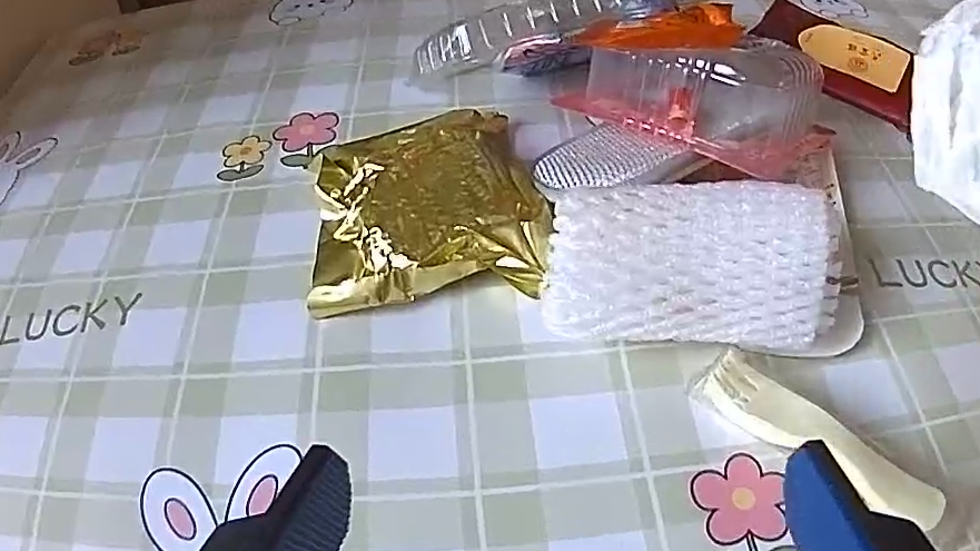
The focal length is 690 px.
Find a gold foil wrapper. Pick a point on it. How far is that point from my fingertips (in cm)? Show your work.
Where the fingertips would meet: pixel (560, 445), depth ≈ 13.1 cm
Gold foil wrapper: pixel (434, 203), depth ≈ 32.3 cm
Forward = object depth − fingertip depth = 32.3 − 13.1 = 19.2 cm
Right of the fingertips ≈ -6.1 cm
Down from the fingertips ≈ -6.5 cm
Distance = √(forward² + right² + down²) = √(19.2² + (-6.1)² + (-6.5)²) = 21.2 cm
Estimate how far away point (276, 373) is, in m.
0.28
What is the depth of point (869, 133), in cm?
42.4
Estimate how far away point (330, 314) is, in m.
0.30
